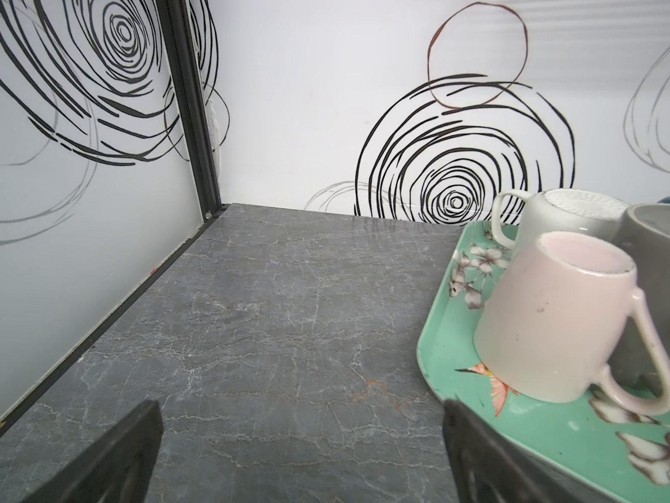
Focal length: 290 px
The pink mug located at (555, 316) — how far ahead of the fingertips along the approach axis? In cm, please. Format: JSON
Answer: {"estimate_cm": 9.1}
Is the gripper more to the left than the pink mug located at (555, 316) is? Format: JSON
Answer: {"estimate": true}
